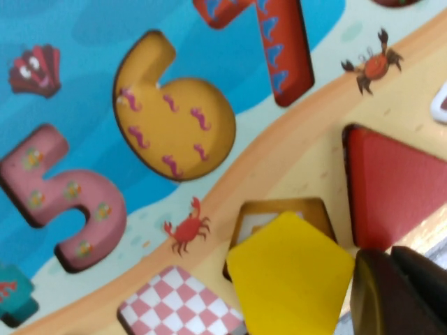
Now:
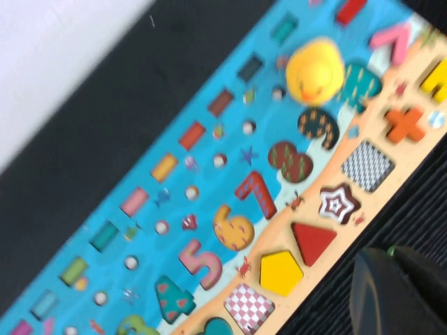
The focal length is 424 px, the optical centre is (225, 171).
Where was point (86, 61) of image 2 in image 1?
out of view
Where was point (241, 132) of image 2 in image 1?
out of view
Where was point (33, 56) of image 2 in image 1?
out of view
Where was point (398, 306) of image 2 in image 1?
on the gripper
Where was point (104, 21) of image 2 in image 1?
out of view
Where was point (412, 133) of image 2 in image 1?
out of view
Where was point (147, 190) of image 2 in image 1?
out of view
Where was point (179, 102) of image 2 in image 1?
out of view
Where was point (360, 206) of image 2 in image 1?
out of view
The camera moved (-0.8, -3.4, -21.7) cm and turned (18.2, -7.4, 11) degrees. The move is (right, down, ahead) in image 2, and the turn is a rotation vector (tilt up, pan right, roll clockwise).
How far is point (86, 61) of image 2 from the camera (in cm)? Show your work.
Same point in image 1: out of view, so can't triangulate
Depth by eye ~ 37.1 cm
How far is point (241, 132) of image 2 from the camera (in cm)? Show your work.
Same point in image 1: out of view, so can't triangulate
Depth by eye ~ 35.3 cm
